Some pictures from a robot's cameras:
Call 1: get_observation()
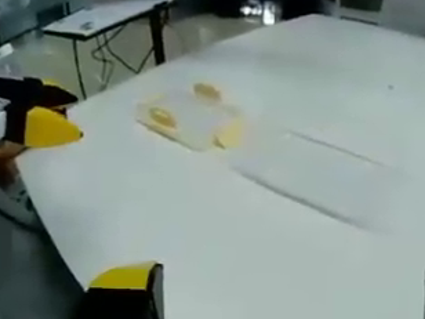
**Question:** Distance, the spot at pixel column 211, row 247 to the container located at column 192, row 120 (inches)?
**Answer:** 9.1 in

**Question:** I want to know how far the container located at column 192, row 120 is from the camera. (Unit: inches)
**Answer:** 17.8 in

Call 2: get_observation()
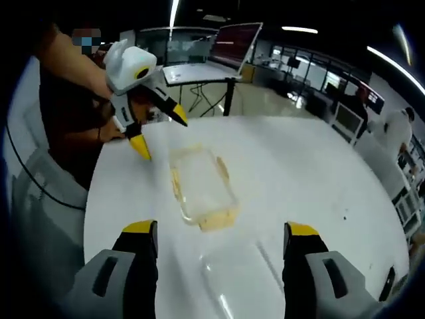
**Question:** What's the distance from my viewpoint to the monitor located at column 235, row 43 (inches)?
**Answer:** 16.1 in

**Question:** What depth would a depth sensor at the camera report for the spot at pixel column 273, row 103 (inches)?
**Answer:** 121.2 in

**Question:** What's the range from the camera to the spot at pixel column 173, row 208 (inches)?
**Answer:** 9.2 in

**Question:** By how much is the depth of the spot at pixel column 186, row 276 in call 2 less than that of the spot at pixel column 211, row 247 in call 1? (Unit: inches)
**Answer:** 4.6 in

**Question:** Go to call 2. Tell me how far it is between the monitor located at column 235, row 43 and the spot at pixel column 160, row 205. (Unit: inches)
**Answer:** 23.6 in

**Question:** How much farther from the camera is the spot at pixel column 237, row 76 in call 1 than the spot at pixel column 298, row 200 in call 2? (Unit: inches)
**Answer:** 12.1 in

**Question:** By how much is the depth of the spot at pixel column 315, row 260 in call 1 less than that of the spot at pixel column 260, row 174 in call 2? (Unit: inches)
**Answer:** 3.1 in

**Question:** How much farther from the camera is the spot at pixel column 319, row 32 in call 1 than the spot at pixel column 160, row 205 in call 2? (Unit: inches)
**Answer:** 23.9 in

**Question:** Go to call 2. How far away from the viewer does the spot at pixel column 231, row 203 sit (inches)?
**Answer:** 10.2 in

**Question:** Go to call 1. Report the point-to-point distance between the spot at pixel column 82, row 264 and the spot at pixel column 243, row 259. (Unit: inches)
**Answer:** 6.6 in

